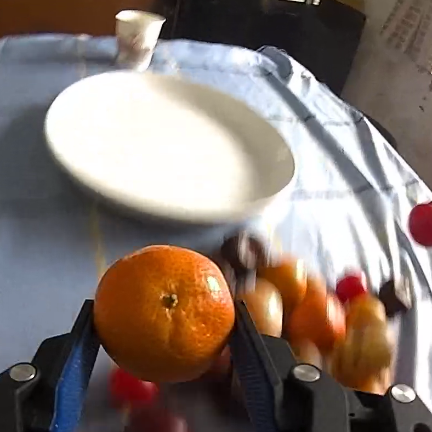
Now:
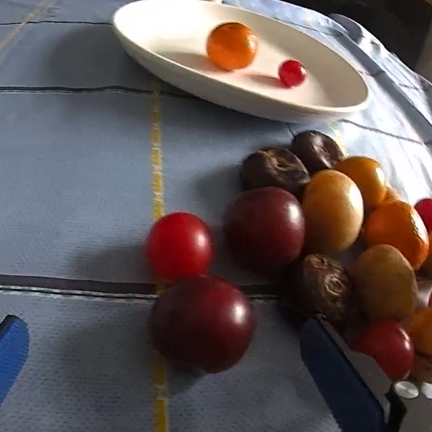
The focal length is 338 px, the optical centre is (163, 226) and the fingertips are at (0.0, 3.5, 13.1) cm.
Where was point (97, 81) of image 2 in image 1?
[40, 191]
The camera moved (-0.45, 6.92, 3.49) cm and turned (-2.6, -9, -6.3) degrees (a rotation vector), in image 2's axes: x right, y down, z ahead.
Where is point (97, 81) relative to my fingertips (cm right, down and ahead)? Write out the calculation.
Match in image 1: (40, 191)
Lens distortion: too large to triangulate
Depth by eye ≈ 25.0 cm
Right of the camera ≈ -5.3 cm
Down from the camera ≈ -11.6 cm
Offset = (right, down, depth) - fingertips = (-5.3, -11.6, 25.0) - (0.0, 3.5, 13.1) = (-5.3, -15.1, 11.9) cm
Between the fingers? no
